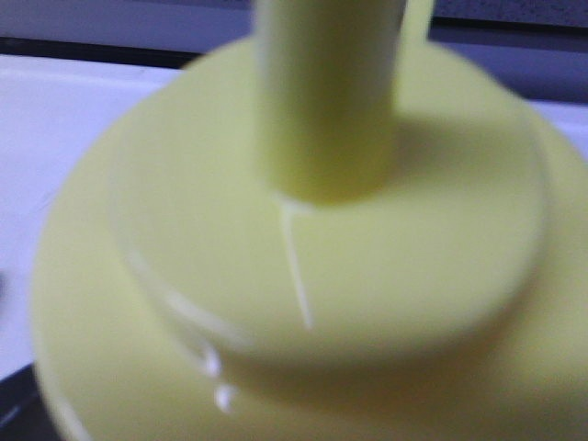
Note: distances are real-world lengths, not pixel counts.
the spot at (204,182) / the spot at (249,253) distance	1.5 centimeters
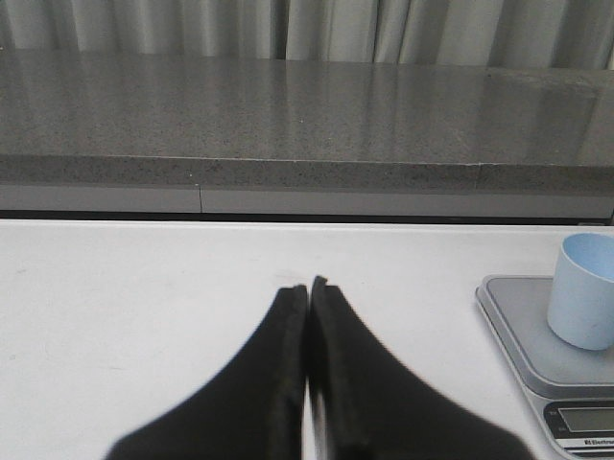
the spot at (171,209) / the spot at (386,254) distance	29.9 centimeters
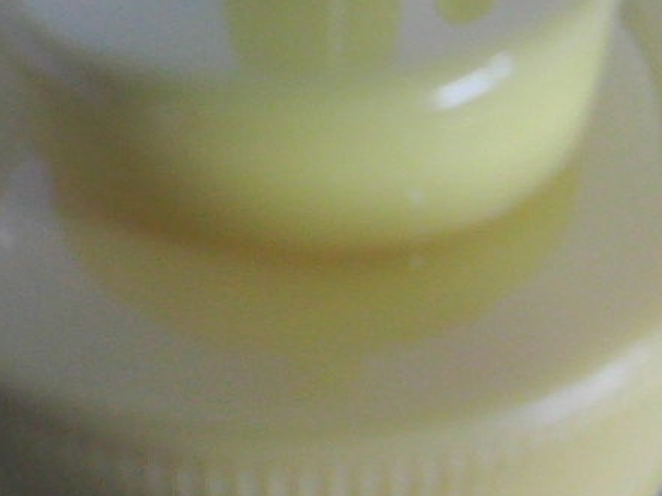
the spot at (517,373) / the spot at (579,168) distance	4.6 centimeters
